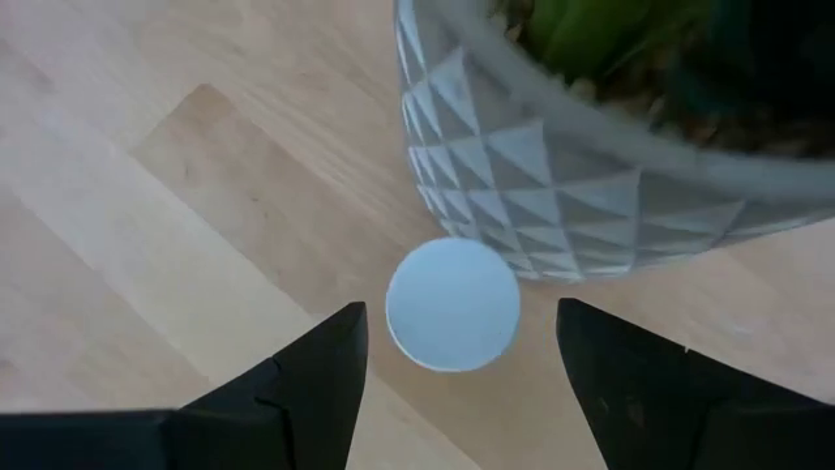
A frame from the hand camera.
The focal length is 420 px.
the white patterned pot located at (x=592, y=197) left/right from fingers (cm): right: 2.5
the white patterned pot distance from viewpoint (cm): 8.7
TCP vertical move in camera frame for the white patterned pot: up
